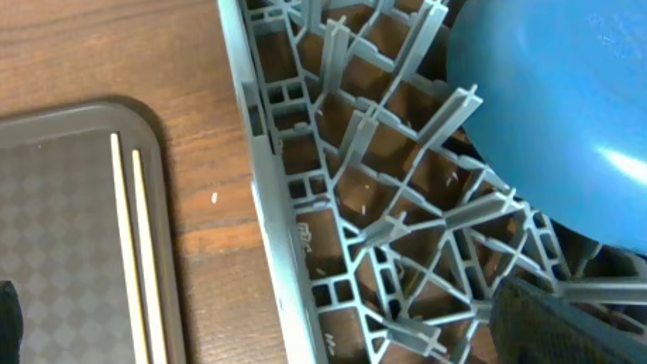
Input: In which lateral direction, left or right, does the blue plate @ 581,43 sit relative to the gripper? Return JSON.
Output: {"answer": "right"}
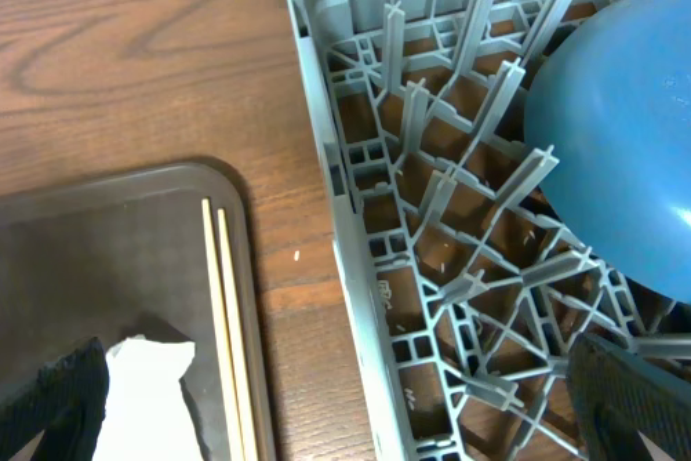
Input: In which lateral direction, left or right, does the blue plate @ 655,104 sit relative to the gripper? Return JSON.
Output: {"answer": "right"}
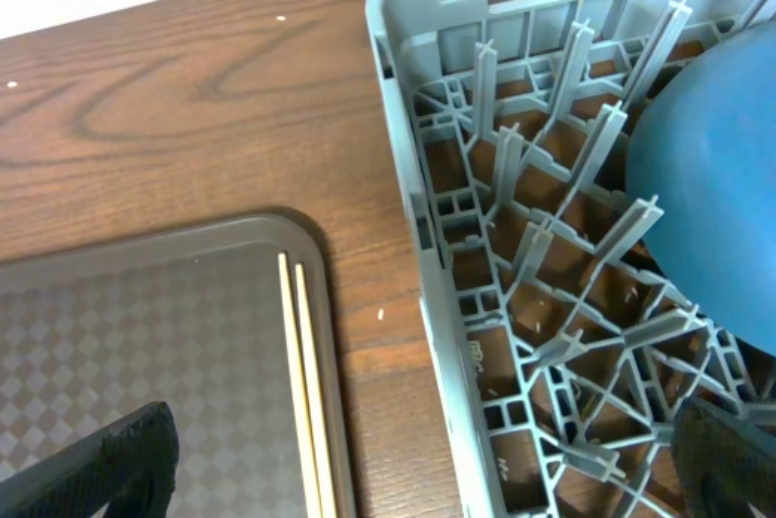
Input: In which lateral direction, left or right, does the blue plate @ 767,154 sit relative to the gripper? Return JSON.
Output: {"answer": "right"}
